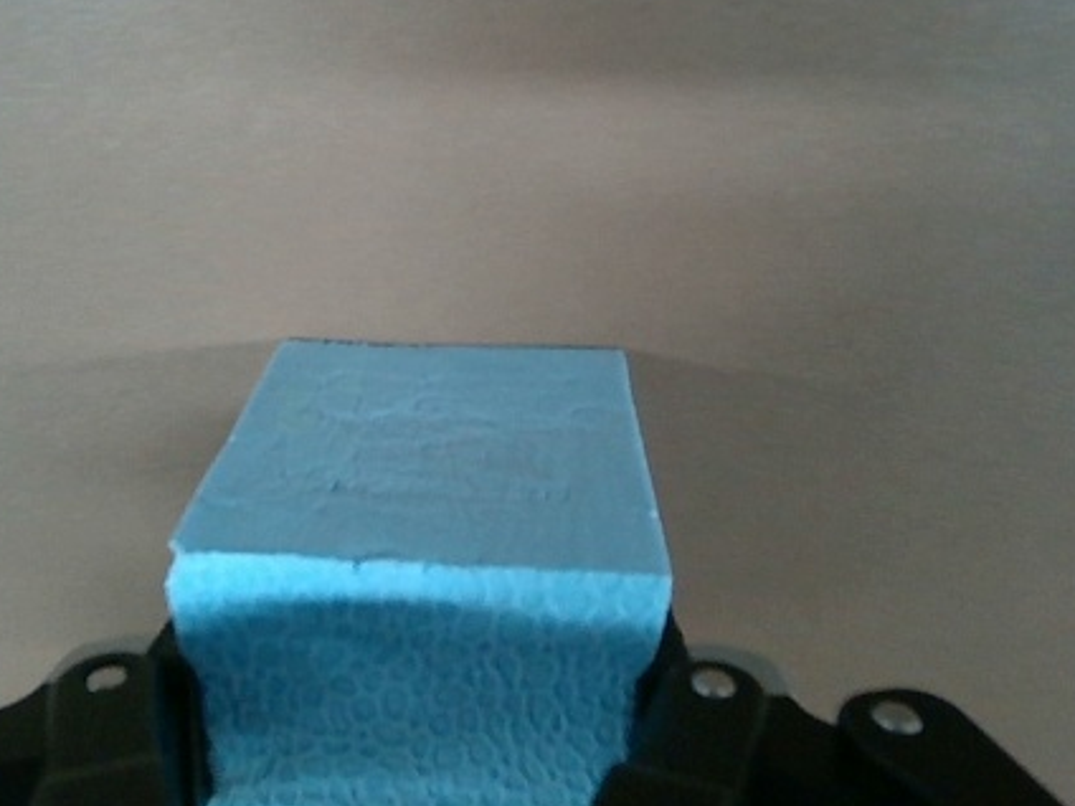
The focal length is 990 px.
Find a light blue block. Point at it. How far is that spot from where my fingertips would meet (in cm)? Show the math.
Where the fingertips would meet: at (435, 630), depth ≈ 16.4 cm
Light blue block: at (419, 579), depth ≈ 11.4 cm
Forward = object depth - fingertip depth = 11.4 - 16.4 = -5.0 cm
Right of the fingertips ≈ 0.1 cm
Down from the fingertips ≈ -2.5 cm
Total distance = √(forward² + right² + down²) = √((-5.0)² + 0.1² + (-2.5)²) = 5.6 cm
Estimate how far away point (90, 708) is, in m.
0.108
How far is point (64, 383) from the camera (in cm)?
16.9
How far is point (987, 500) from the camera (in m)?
0.174
